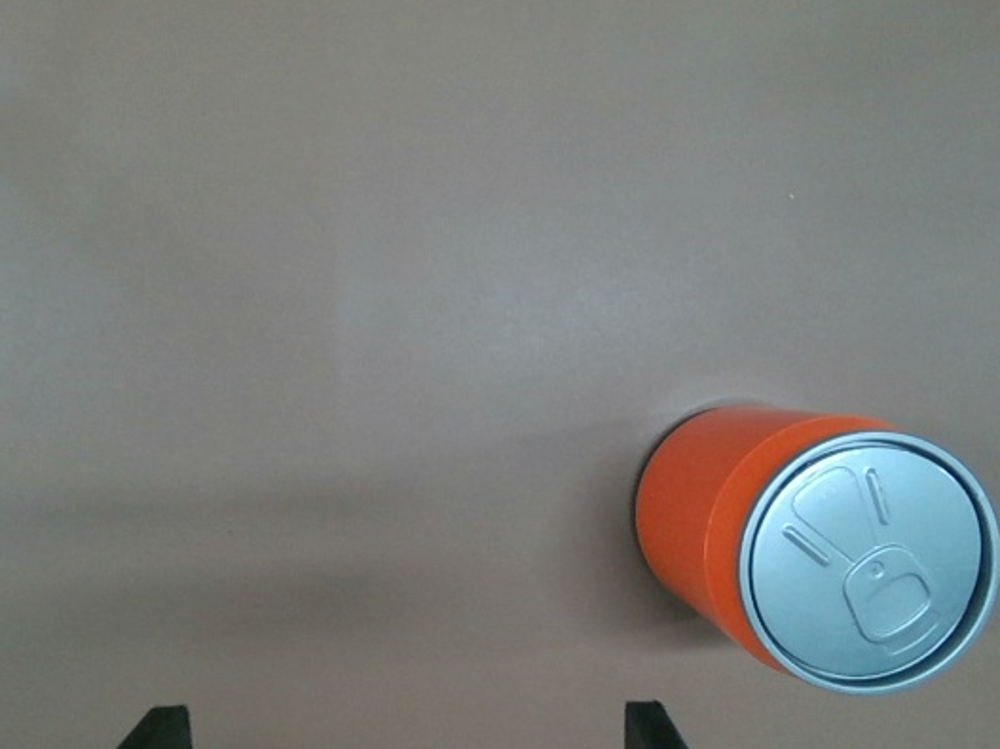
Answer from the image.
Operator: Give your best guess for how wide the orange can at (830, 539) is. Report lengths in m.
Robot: ~0.165 m
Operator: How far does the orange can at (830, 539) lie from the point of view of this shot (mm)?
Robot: ~452 mm
